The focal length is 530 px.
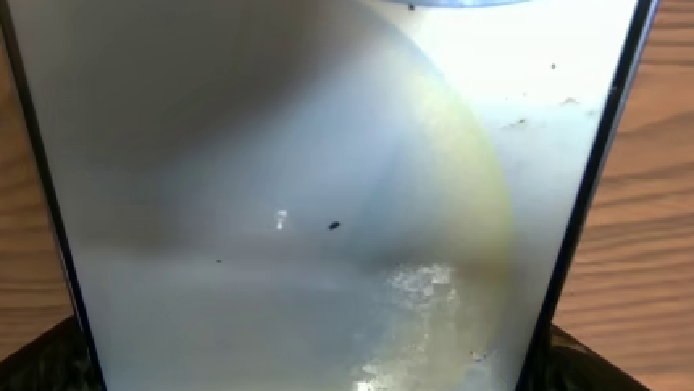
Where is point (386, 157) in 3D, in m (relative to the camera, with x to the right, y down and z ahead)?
(0.005, -0.005, 0.069)

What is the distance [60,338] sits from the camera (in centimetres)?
8.1

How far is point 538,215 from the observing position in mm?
76

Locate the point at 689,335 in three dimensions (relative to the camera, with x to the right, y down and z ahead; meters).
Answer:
(0.126, 0.051, 0.202)

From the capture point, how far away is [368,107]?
65 mm

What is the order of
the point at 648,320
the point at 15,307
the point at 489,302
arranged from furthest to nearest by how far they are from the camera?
the point at 648,320
the point at 15,307
the point at 489,302

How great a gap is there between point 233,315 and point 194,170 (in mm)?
25

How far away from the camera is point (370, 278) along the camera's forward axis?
7.8 cm

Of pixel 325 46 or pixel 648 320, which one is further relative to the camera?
pixel 648 320

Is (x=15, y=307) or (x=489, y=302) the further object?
(x=15, y=307)

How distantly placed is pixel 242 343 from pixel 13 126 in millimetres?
94

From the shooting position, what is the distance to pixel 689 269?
0.18m

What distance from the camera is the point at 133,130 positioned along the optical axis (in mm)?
65

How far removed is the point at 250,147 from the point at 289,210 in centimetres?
1.0

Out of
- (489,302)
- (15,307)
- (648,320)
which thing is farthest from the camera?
(648,320)

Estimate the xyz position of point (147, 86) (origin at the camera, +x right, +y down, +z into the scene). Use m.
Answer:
(-0.024, -0.013, 0.062)

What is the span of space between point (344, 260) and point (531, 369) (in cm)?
4.0

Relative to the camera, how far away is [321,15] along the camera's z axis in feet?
0.19

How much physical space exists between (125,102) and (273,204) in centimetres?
2.3

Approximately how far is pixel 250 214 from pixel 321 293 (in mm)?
17

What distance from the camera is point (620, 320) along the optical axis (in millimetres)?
193

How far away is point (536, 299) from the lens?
8.3cm
